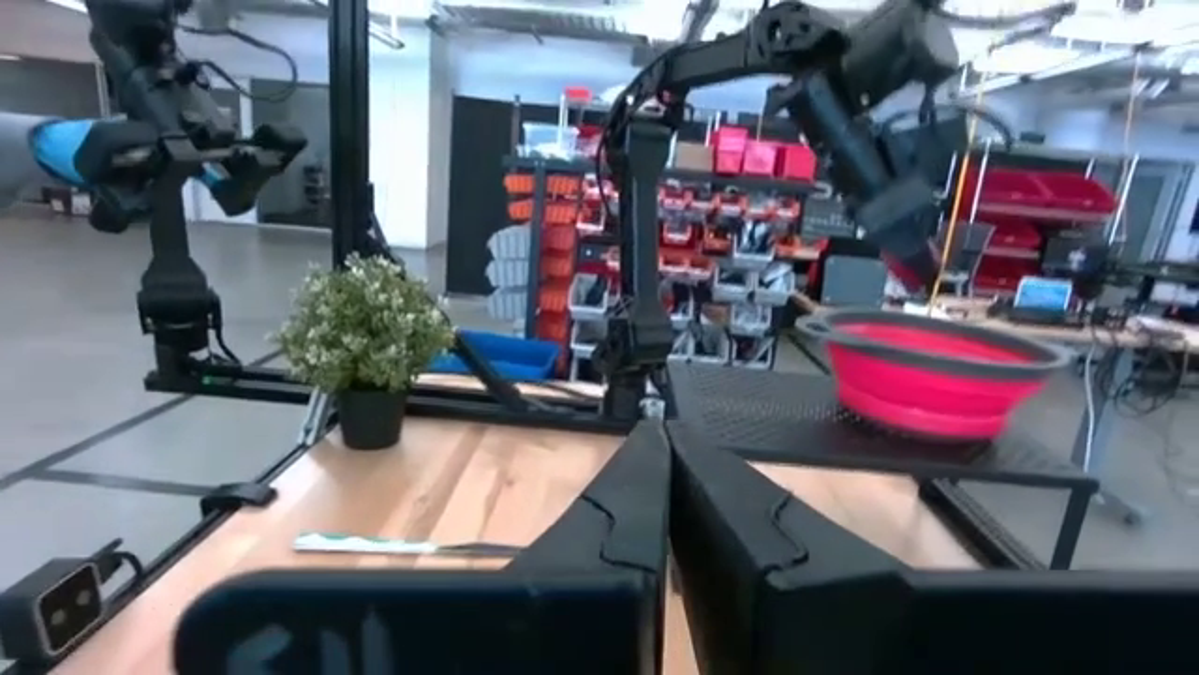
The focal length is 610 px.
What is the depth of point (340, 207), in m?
0.727
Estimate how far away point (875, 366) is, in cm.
49.2
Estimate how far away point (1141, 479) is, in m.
2.827
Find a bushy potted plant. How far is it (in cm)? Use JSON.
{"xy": [368, 329], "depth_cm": 62.6}
